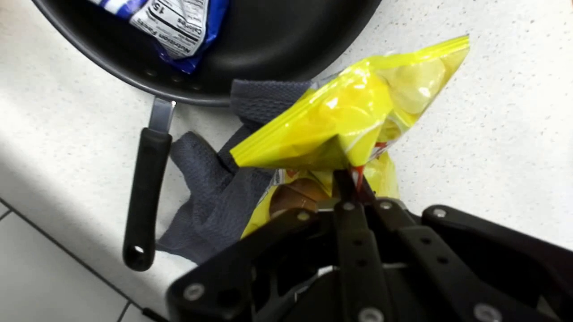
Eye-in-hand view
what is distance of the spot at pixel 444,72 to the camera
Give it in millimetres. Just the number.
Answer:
138
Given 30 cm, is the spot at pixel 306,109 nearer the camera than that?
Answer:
yes
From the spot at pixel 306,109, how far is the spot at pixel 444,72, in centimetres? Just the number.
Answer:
6.0
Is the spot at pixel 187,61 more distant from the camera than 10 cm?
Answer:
yes
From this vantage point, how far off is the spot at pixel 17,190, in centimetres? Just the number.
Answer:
40.7
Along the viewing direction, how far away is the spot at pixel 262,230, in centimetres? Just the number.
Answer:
11.1
